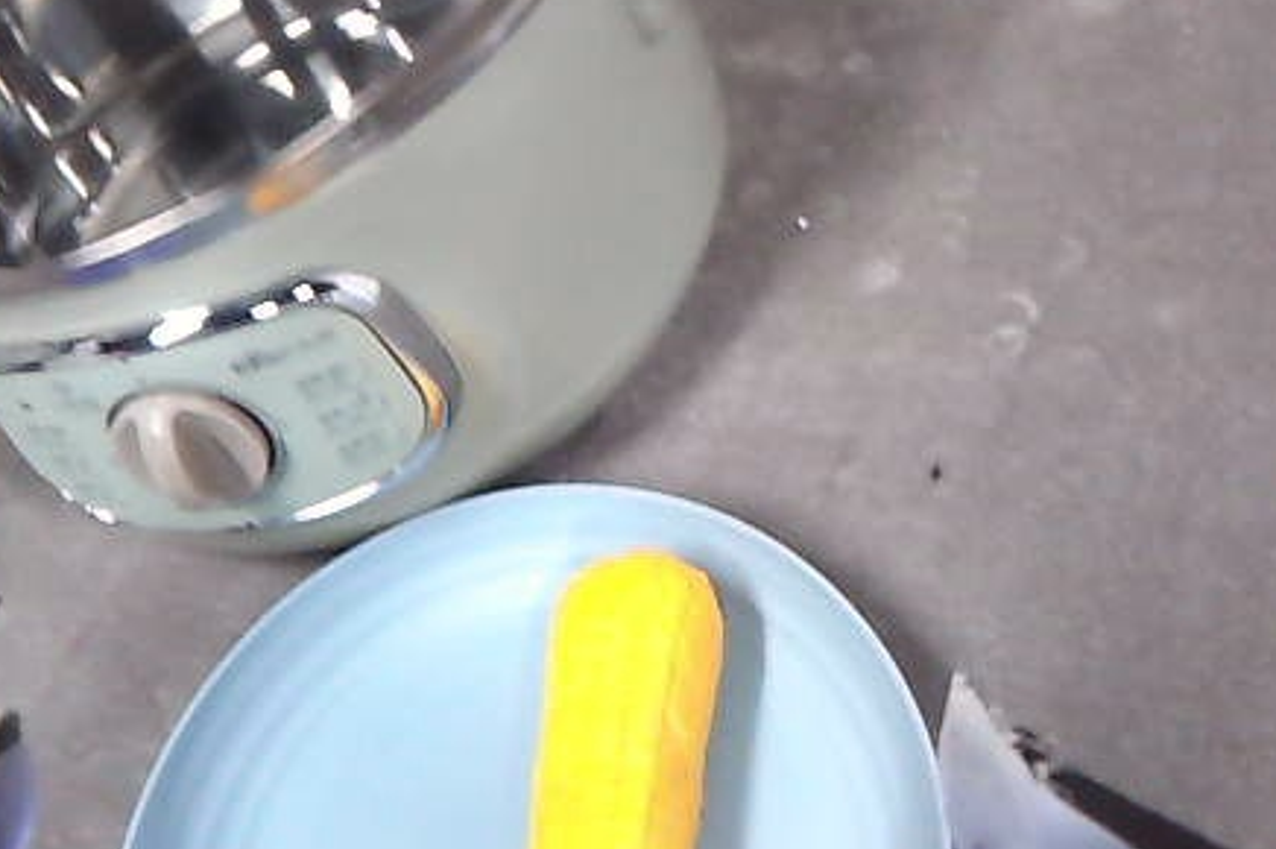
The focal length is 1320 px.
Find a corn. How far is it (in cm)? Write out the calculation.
Pixel: (633, 660)
Edges: (532, 829), (692, 848)
Span in pixels = √((692 − 532)² + (848 − 829)²) = 161 px
Actual span ≈ 3.5 cm
Distance from the camera = focal length × actual span ÷ span in pixels = 1320 × 3.5 ÷ 161 = 28.7 cm
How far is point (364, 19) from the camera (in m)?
0.468
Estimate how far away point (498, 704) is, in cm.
34.7
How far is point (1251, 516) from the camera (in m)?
0.309
